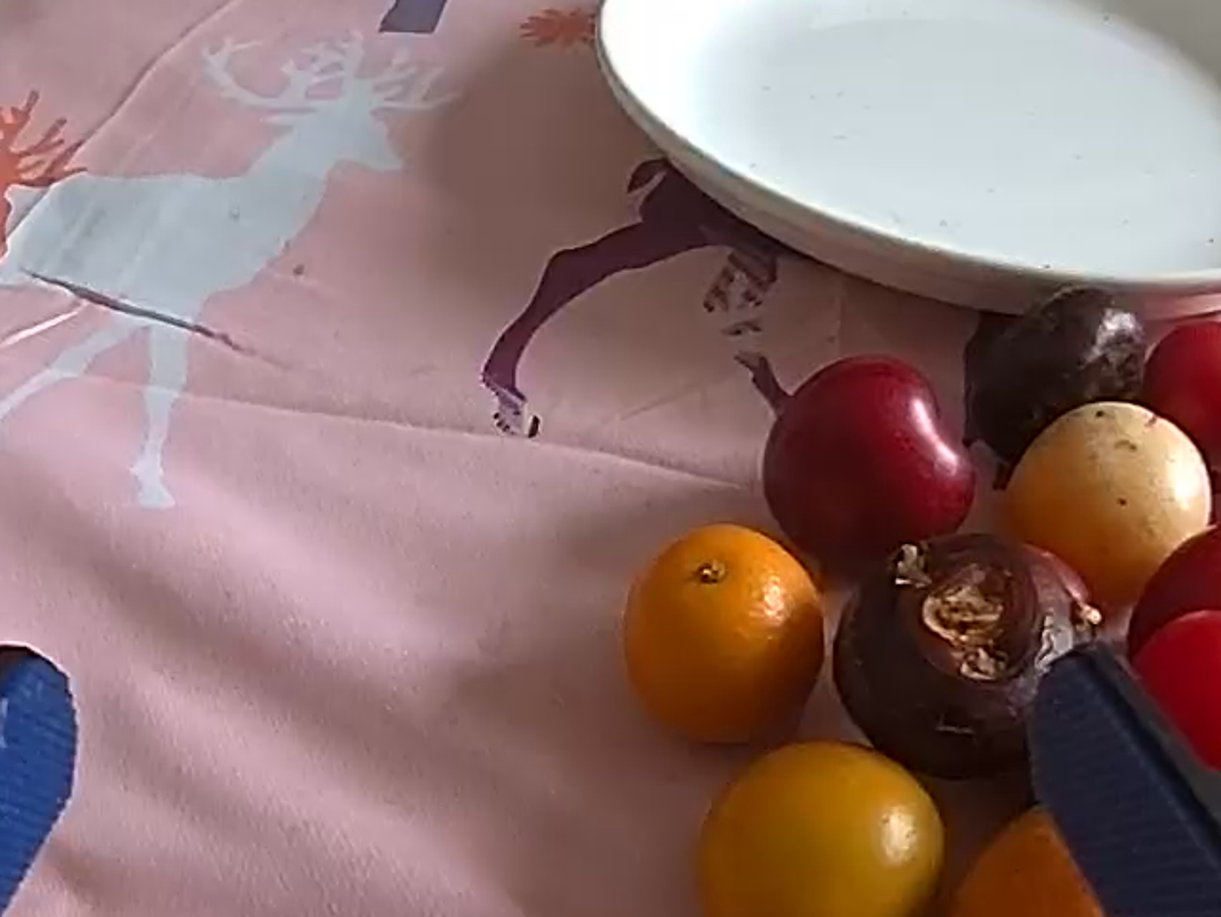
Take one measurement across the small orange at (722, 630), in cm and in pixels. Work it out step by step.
Actual size ≈ 3.7 cm
Edges: (722, 526), (722, 742)
Size in the image = 742 - 526 = 216 px
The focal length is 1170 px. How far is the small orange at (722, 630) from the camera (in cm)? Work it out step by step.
Depth = focal length · actual size / size in the image = 1170 · 3.7 / 216 = 20.0 cm
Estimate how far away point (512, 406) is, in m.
0.274
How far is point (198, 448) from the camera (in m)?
0.268
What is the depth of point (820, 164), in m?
0.332
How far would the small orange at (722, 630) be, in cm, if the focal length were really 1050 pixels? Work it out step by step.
Depth = focal length · actual size / size in the image = 1050 · 3.7 / 216 = 18.0 cm
